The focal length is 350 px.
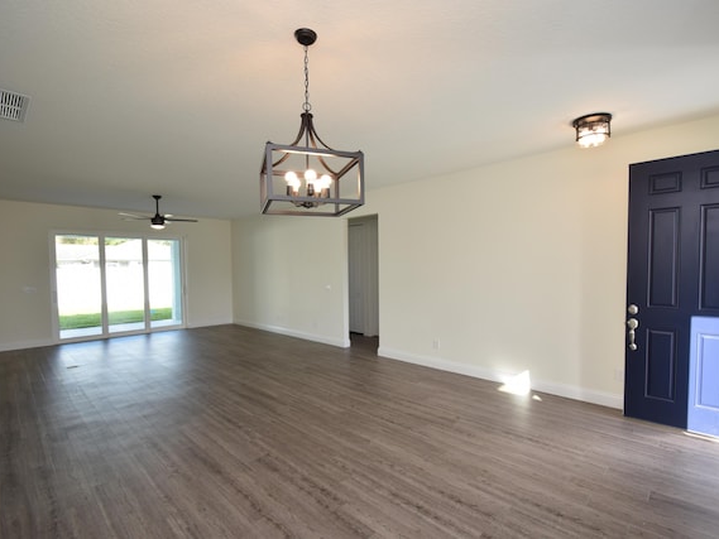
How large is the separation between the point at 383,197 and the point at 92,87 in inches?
150

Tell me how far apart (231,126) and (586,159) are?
3.48 meters

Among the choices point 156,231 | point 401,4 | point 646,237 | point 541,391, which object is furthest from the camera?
point 156,231

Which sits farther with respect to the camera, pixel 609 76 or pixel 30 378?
pixel 30 378

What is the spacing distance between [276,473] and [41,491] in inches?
59.8

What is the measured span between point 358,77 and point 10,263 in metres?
7.60

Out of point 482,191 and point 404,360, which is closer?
point 482,191

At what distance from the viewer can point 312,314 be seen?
695cm

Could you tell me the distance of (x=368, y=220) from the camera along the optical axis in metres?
7.27

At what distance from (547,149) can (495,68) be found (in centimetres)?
197

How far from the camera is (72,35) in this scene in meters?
1.84

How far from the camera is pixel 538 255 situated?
3.90 metres

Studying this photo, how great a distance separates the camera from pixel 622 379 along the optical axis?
3.37 metres

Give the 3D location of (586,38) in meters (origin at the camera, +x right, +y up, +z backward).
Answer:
(1.22, 1.24, -1.84)

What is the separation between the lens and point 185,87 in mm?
2377

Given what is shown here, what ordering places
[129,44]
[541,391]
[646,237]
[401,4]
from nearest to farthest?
[401,4], [129,44], [646,237], [541,391]

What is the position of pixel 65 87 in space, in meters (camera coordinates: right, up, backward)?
(-1.93, 1.20, -2.36)

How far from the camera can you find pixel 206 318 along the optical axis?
892 cm

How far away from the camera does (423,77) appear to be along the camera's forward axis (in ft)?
7.35

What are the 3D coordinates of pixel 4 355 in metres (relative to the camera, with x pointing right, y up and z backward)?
(-5.97, -1.45, -6.10)

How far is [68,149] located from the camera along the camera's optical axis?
11.8 ft

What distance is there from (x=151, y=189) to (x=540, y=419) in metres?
5.99

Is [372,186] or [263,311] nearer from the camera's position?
[372,186]
